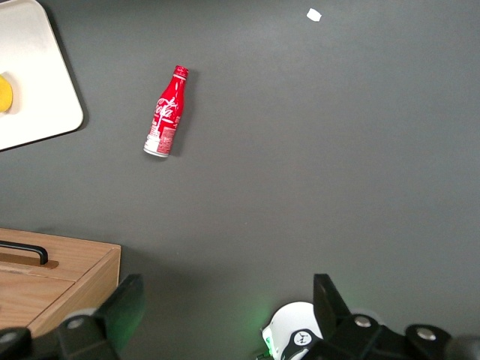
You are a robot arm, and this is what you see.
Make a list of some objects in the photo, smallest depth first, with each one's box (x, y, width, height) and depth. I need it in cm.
- wooden drawer box: [0, 229, 121, 108]; 55.2 cm
- red coca-cola bottle: [144, 65, 44, 92]; 58.4 cm
- yellow lemon: [0, 75, 13, 37]; 59.0 cm
- white paper scrap: [307, 8, 15, 14]; 60.8 cm
- white tray: [0, 0, 83, 150]; 62.0 cm

